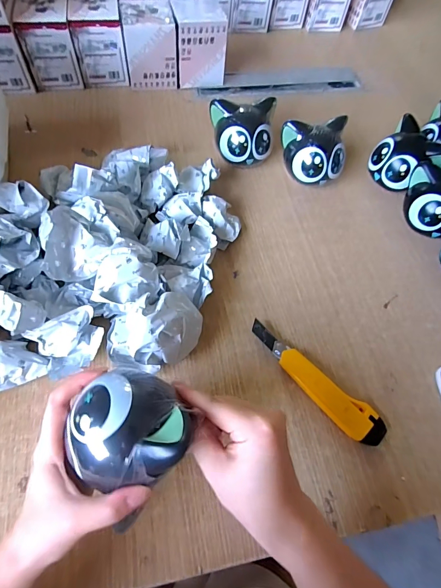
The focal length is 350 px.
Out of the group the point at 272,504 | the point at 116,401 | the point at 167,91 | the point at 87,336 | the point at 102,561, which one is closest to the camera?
the point at 272,504

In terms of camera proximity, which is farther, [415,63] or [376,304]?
[415,63]

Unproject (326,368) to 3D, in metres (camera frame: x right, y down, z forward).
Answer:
(0.131, 0.093, 0.439)

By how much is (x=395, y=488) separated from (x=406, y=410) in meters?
0.086

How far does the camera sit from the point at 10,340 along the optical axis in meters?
0.417

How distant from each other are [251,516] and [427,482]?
0.246 metres

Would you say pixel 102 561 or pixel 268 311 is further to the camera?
pixel 268 311

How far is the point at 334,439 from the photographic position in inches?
15.63

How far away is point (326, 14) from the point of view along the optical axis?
0.811 metres

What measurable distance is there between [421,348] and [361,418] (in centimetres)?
13.8

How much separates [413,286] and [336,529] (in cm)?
33.0

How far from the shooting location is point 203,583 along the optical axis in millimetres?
366

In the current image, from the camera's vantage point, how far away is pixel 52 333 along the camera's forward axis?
1.332 ft

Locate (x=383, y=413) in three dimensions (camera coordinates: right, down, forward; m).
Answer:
(0.191, 0.140, 0.416)

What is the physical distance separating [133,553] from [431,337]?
428mm

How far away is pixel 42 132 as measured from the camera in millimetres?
608

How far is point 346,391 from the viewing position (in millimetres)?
428

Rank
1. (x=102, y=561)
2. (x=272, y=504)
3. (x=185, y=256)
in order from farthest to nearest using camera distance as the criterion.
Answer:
(x=185, y=256) > (x=102, y=561) > (x=272, y=504)

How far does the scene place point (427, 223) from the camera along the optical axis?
51.2cm

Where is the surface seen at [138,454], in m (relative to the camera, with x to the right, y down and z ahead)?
(-0.056, 0.109, 0.241)

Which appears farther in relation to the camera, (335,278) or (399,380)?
(335,278)

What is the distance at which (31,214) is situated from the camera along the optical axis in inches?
18.16

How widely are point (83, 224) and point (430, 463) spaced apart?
0.477 metres
